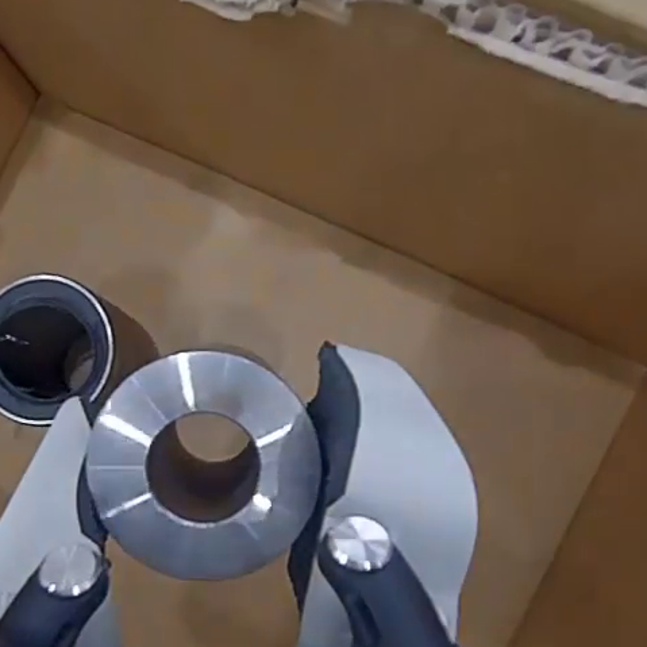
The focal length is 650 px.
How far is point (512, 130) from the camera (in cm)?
14.5
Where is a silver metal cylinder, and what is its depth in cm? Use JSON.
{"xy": [200, 512], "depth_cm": 9.7}
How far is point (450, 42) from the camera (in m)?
0.13
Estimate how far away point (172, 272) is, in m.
0.28
